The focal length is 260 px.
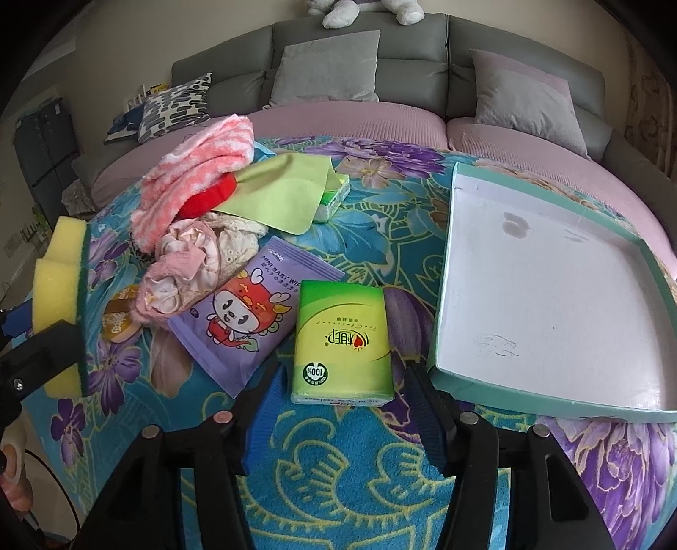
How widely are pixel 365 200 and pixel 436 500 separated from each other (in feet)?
0.793

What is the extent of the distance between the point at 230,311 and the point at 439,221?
7.23 inches

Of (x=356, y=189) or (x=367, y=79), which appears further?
(x=367, y=79)

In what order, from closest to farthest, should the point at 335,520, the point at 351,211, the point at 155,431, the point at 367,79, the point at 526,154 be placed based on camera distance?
1. the point at 155,431
2. the point at 335,520
3. the point at 351,211
4. the point at 526,154
5. the point at 367,79

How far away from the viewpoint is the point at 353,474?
3.91 inches

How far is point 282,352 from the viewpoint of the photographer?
14.1 centimetres

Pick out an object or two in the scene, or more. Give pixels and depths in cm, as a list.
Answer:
- green tissue pack (343, 343): 12.1 cm

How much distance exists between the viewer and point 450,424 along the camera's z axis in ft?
0.232

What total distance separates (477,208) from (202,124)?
1.123 m

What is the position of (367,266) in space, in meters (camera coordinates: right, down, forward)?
(0.017, -0.023, 0.183)

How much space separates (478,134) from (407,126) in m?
0.191

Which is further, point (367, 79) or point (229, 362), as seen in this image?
point (367, 79)

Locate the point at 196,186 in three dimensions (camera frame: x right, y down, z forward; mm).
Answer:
(-109, -84, 158)

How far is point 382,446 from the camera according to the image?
4.21 inches

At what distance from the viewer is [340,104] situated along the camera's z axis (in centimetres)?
61.1

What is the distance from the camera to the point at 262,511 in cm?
8.5

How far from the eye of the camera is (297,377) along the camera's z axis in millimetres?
111

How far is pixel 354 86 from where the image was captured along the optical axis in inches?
25.38
